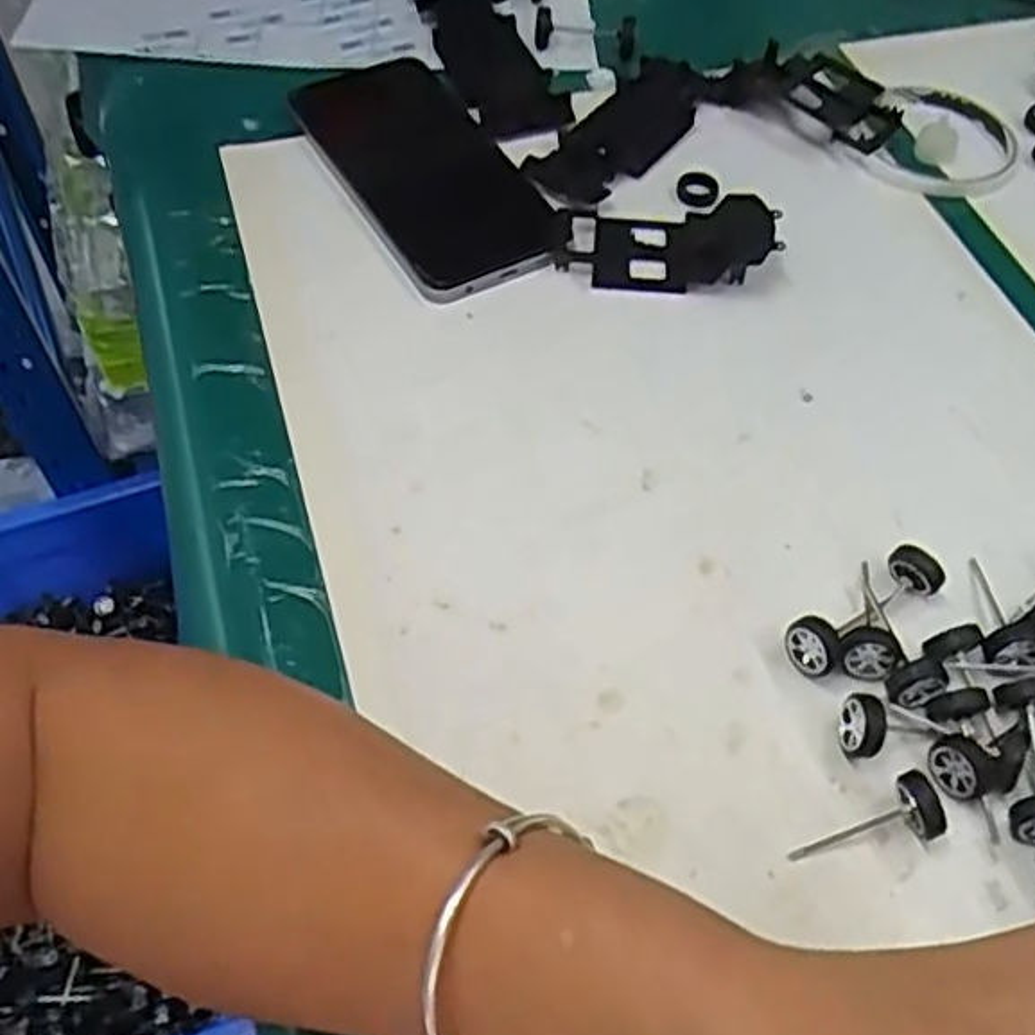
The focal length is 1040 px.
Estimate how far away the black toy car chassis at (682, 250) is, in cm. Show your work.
Endpoints: (554, 263), (781, 241)
True span ≈ 10.1 cm
Apparent span = √((781 - 554)² + (263 - 241)²) = 228 px
Depth = focal length × true span / apparent span = 1040 × 10.1 / 228 = 46.1 cm
